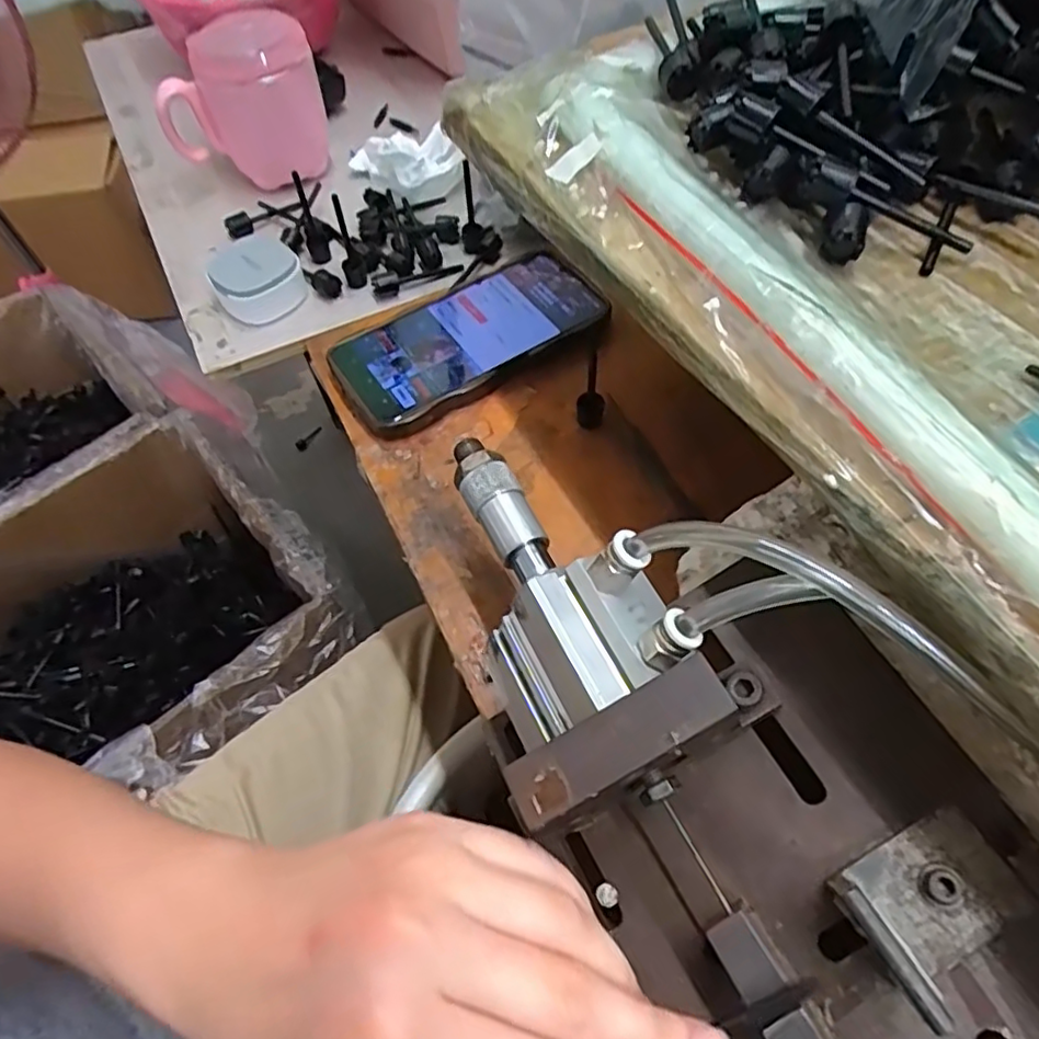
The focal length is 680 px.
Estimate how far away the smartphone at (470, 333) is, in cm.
41.5
